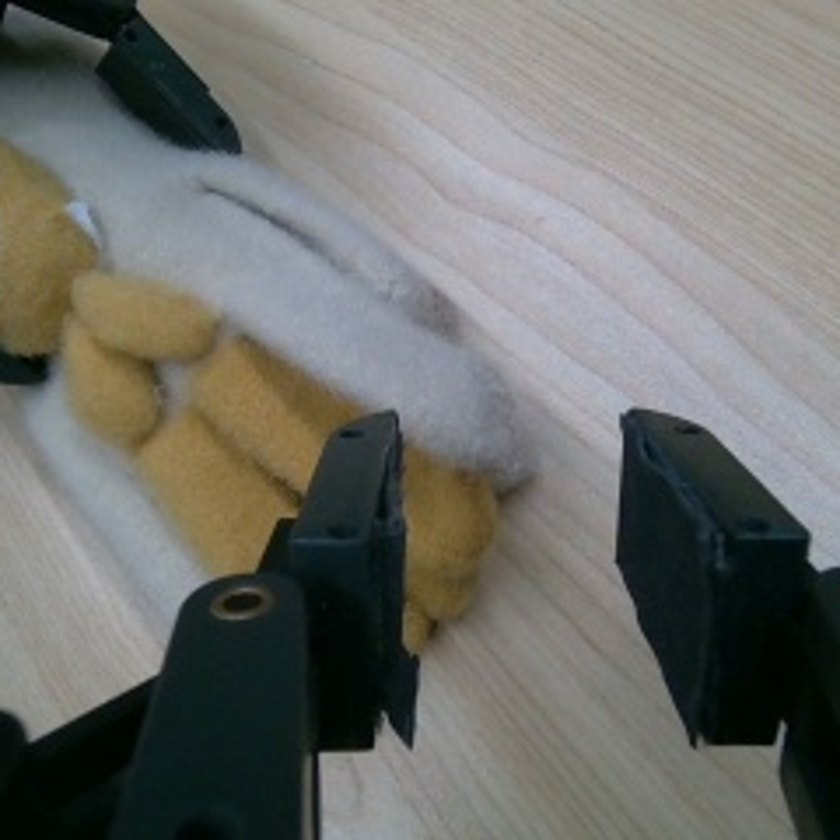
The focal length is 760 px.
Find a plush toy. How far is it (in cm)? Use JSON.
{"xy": [232, 323], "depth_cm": 14.8}
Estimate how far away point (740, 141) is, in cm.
19.6
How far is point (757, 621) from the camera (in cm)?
7.1
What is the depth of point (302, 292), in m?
0.15
